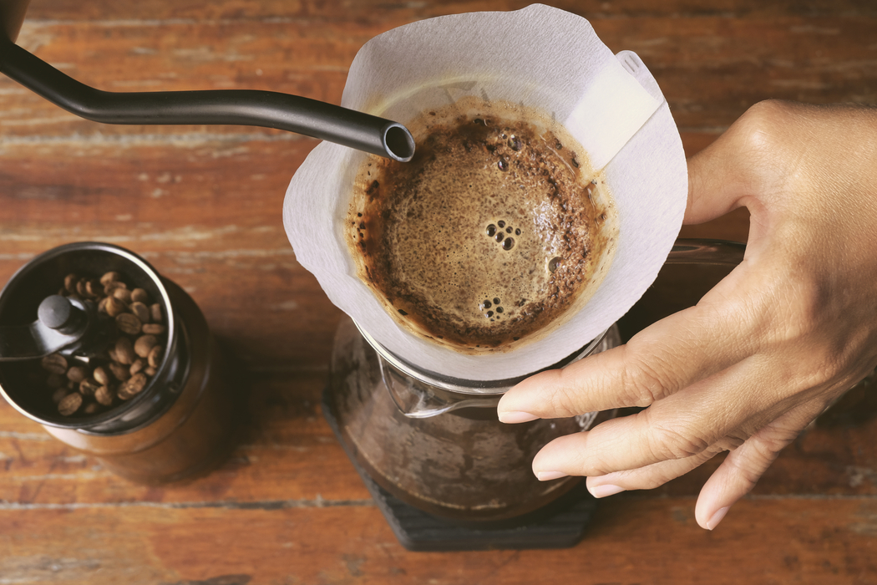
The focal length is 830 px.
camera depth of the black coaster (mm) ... 337
